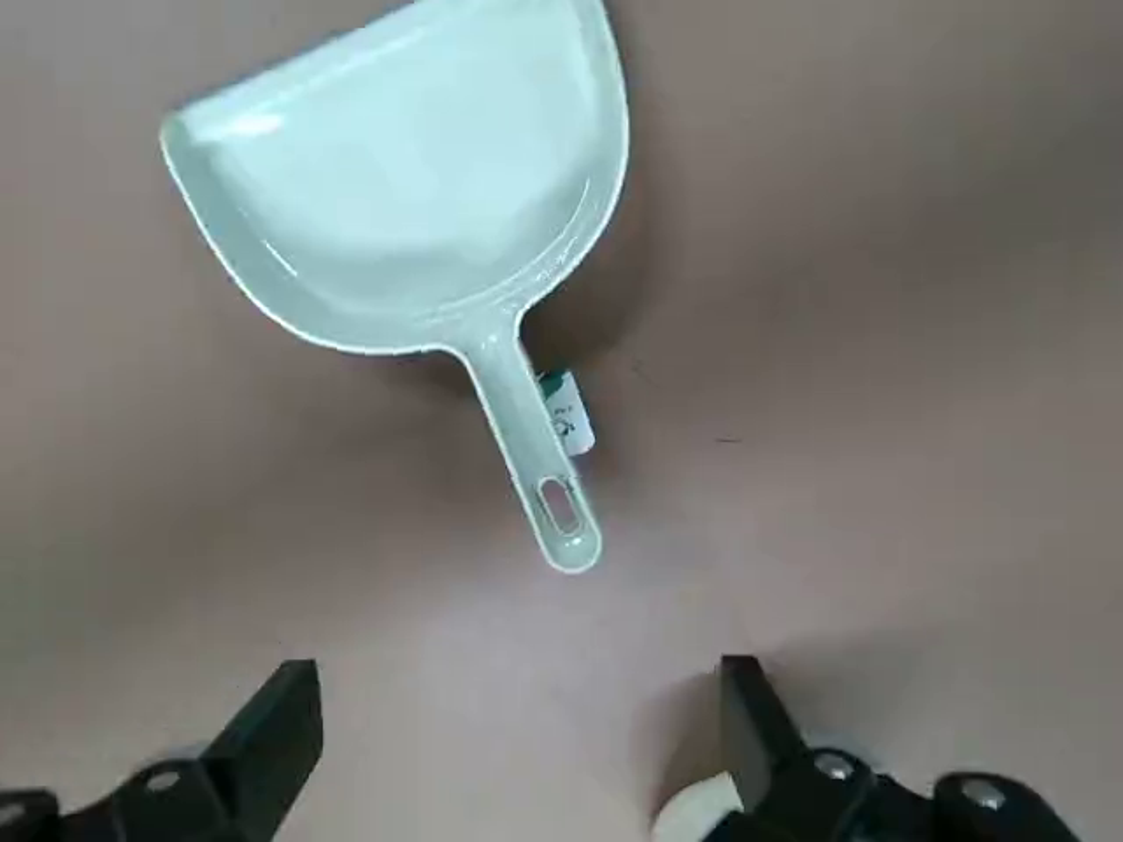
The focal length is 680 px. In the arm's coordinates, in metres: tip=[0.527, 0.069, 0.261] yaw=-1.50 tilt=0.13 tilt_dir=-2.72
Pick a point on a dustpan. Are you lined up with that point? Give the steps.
Dustpan: at (395, 188)
Going straight down, the gripper lands at: (530, 444)
Gap right in the image ≈ -0.071 m
Gap up in the image ≈ 0.128 m
Image right, in the arm's axes = (cos(yaw), sin(yaw)) = (cos(-1.50), sin(-1.50)) = (0.071, -0.997)
Image up, in the arm's axes = (-sin(yaw), cos(yaw)) = (0.997, 0.071)
Move = gap right × image right + gap up × image up = -0.071 × (0.071, -0.997) + 0.128 × (0.997, 0.071) = (0.123, 0.080) m
Goal = tip + move = (0.527, 0.069) + (0.123, 0.080) = (0.650, 0.149) m
Length of the move = √(0.123² + 0.080²) = 0.147 m
Lined up (within 0.02 m)? 0.147 ≥ 0.02, so no
